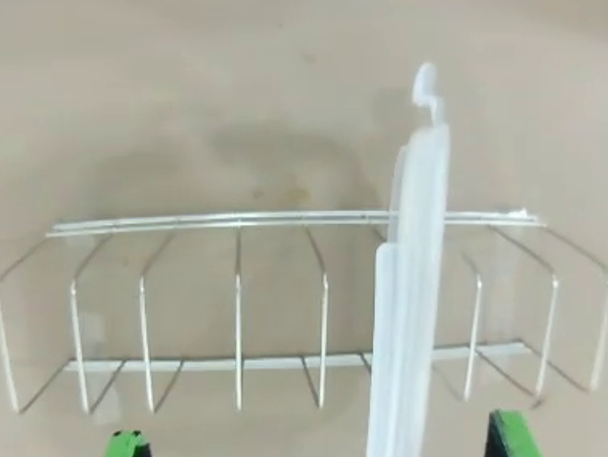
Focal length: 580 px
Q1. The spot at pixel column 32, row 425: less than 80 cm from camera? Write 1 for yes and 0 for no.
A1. 1

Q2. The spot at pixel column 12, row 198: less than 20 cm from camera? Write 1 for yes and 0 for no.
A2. 0

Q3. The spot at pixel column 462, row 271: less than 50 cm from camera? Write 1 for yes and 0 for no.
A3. 1

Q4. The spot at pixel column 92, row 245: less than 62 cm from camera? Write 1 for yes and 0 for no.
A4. 1

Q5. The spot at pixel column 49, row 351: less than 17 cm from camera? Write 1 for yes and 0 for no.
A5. 0

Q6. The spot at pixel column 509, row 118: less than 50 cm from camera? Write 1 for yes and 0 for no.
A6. 1

